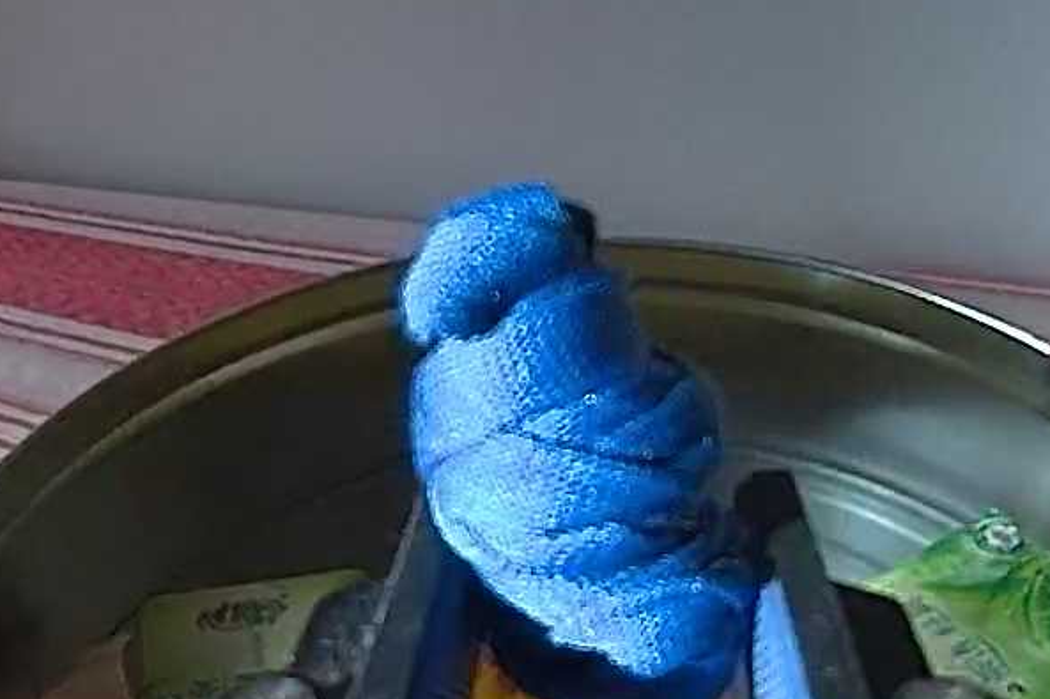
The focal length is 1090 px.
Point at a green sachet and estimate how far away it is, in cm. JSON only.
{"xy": [997, 607], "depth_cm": 20.6}
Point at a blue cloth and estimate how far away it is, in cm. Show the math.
Position in the image: (565, 446)
Opposite edges: (428, 509), (718, 420)
Span in pixels = sqrt((718 - 428)^2 + (509 - 420)^2) = 303 px
Actual span ≈ 3.0 cm
Depth = focal length * actual span / span in pixels = 1090 * 3.0 / 303 = 10.8 cm
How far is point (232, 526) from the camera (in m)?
0.252
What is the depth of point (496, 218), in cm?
10.6
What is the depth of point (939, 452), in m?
0.251
